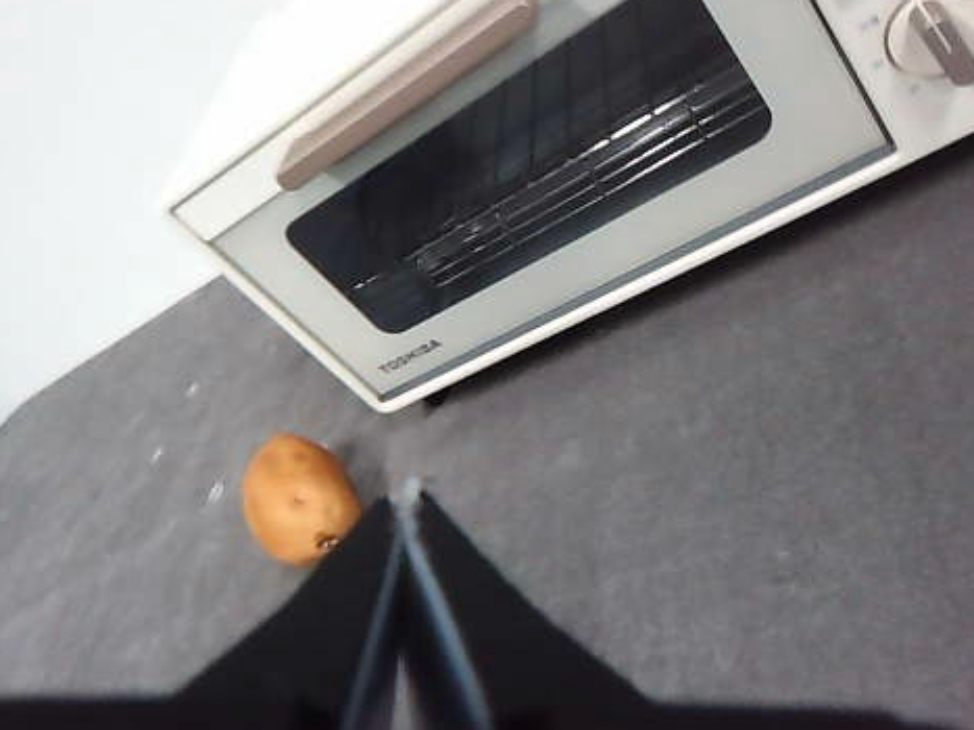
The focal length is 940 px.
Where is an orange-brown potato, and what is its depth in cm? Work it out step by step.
Pixel: (301, 497)
Edges: (256, 536), (336, 457)
Size in pixels = √((336 - 256)² + (536 - 457)²) = 112 px
Physical size ≈ 6.2 cm
Distance = focal length · physical size / size in pixels = 940 · 6.2 / 112 = 52.0 cm
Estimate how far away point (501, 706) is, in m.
0.08
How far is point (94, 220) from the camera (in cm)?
96.4
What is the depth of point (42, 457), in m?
0.96
